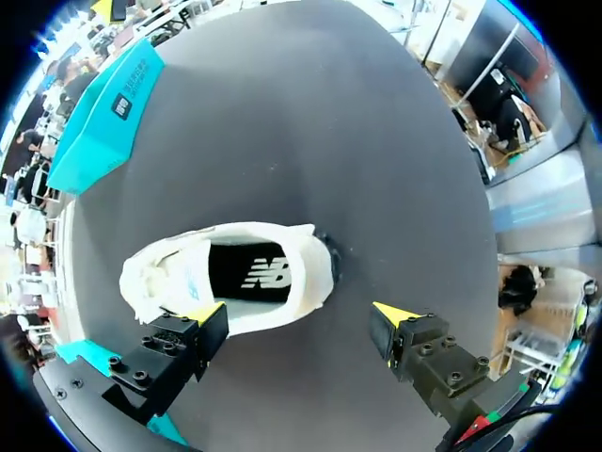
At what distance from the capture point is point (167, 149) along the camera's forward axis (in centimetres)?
26.9

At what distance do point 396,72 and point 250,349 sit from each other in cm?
52.6

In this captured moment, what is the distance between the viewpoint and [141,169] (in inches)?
10.58

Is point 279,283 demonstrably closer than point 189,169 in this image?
Yes

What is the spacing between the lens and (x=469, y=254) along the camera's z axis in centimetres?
21.2

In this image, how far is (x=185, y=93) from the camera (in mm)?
288

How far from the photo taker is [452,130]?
239 mm

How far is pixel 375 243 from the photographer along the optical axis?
0.226m

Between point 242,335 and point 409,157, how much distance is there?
1.080 feet

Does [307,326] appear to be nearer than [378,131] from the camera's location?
Yes

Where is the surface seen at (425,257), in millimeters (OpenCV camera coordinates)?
(163, 35, 218)

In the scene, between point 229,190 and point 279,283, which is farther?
point 229,190

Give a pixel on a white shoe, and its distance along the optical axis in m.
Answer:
(227, 278), 0.190 m

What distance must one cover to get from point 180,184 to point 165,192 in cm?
3.2

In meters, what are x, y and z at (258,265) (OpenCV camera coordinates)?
(-0.040, 0.034, 0.190)

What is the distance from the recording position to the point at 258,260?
19.1cm

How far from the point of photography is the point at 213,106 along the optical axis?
27.3cm

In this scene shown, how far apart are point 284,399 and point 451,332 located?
10.13 inches
